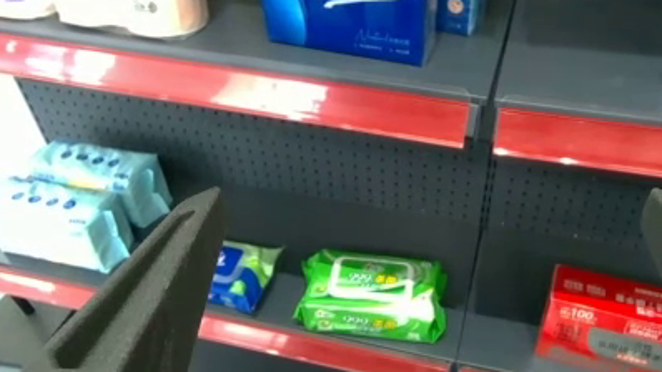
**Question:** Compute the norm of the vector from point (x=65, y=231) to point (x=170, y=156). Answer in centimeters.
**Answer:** About 24.3 centimeters

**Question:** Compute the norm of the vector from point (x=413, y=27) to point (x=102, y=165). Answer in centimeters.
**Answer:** About 61.5 centimeters

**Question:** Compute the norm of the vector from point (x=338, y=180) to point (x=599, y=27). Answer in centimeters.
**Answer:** About 48.2 centimeters

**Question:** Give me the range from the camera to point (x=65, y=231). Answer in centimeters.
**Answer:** About 82.5 centimeters

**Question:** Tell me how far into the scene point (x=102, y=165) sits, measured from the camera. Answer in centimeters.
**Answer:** About 90.9 centimeters

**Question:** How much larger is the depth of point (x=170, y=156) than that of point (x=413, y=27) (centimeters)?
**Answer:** About 53.5 centimeters

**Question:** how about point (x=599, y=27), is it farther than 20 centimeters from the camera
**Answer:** Yes

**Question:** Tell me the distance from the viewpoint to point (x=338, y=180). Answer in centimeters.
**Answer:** About 92.5 centimeters

